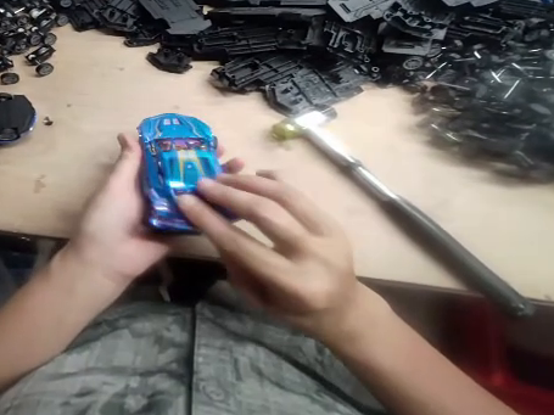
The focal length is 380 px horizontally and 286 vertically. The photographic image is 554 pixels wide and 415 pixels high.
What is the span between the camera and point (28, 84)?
1.079 ft

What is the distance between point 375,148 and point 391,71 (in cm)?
11.9

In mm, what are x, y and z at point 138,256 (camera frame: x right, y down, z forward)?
(-94, 48, 272)

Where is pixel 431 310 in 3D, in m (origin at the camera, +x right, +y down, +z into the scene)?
(0.336, 0.301, 1.243)

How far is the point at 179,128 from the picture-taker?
288mm

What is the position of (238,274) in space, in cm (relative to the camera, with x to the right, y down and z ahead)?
(-2.5, 5.1, 25.4)

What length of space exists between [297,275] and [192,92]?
263 millimetres

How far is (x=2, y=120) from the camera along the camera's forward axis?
282mm

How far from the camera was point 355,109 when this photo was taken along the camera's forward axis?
432 millimetres

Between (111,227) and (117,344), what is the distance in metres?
0.121

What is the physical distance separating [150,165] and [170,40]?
0.233 meters

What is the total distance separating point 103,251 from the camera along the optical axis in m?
0.255

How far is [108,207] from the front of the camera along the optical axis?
253 millimetres

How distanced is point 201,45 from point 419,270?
339 millimetres

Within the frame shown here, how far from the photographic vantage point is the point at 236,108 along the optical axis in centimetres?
39.2

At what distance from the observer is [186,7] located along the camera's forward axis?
379 millimetres

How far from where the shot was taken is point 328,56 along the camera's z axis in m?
0.419
